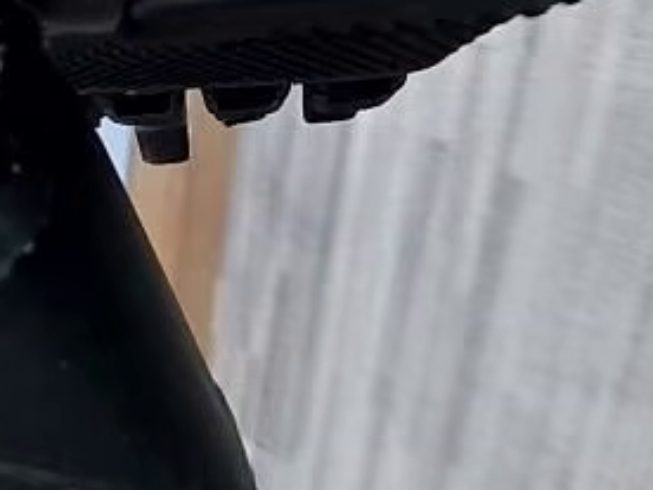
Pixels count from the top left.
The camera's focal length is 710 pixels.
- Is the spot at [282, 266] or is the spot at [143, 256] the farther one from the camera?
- The spot at [282, 266].
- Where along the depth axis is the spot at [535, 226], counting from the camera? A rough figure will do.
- 32 in.
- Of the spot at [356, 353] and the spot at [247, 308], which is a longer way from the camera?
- The spot at [247, 308].
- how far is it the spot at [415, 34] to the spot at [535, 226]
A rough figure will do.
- 30 in.
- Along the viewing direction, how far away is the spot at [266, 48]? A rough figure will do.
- 3 in.
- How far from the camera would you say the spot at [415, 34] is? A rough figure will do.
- 3 in.
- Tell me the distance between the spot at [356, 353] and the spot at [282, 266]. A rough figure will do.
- 8 in.
